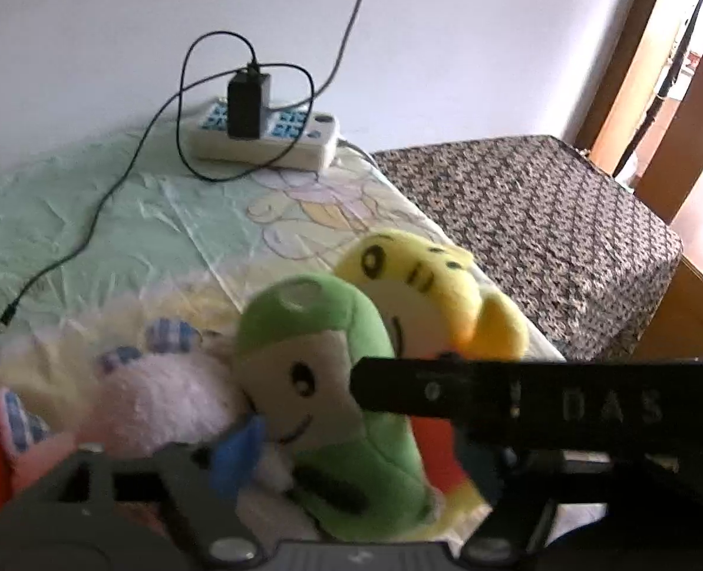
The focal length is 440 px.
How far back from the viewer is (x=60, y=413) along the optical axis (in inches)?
9.34

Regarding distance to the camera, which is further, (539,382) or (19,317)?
(19,317)

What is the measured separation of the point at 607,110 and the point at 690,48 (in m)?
0.372

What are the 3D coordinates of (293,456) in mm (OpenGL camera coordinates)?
(-23, -66, -161)

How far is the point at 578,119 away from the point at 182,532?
1.085 metres

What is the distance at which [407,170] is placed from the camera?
731 millimetres

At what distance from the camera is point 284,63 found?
0.484 meters

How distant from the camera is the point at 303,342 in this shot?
161 mm

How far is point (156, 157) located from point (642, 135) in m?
1.186

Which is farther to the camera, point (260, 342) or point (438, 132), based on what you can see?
point (438, 132)

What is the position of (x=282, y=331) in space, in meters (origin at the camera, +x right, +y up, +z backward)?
(-0.026, -0.017, -0.165)

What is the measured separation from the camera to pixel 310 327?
16.2cm

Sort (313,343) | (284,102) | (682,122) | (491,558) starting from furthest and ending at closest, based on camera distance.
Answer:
(682,122), (284,102), (313,343), (491,558)

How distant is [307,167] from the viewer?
17.84 inches

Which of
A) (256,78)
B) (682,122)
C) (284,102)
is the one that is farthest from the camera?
(682,122)

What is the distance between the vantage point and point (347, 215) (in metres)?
0.414

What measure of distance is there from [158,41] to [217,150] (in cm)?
16.1

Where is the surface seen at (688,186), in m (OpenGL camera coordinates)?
(0.873, 0.278, -0.884)

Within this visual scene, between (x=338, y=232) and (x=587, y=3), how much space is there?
72.7cm

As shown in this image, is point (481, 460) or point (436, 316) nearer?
point (481, 460)

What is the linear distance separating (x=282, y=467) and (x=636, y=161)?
1.308m

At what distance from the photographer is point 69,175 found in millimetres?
412

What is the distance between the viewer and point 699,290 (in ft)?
3.127
